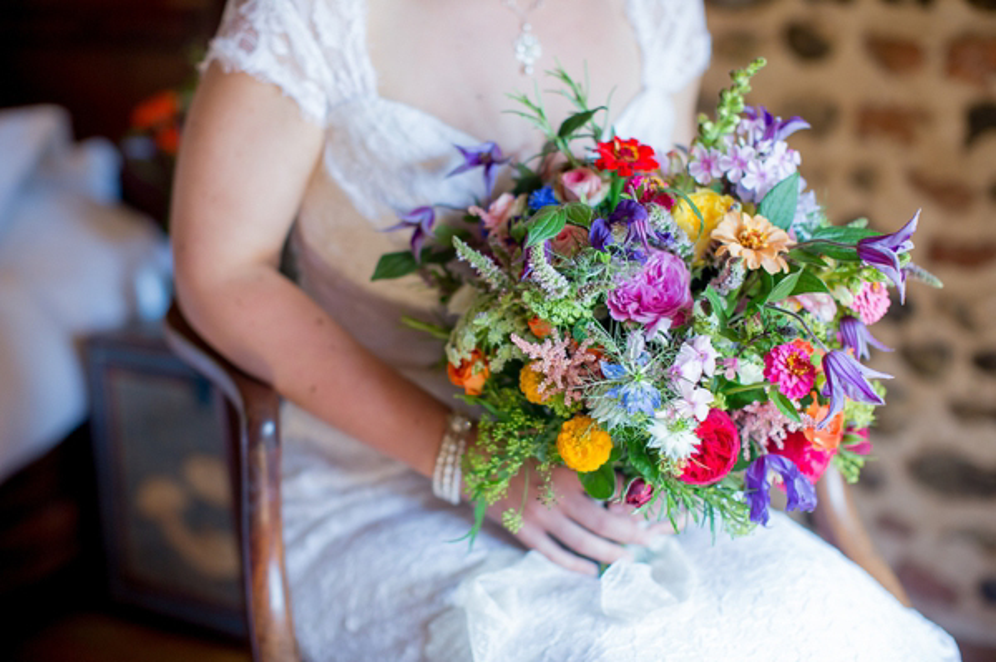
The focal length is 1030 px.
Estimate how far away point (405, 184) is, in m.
0.866
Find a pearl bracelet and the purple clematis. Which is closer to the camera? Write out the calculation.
Pearl bracelet: pixel (450, 458), depth ≈ 83.0 cm
Purple clematis: pixel (890, 253), depth ≈ 64.2 cm
Comparison: 64.2 < 83.0
Answer: purple clematis
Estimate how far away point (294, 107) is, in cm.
84.1
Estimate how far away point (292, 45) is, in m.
0.829
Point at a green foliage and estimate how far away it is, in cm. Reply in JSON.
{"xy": [727, 107], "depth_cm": 72.3}
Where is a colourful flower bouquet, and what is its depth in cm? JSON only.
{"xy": [663, 314], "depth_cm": 66.2}
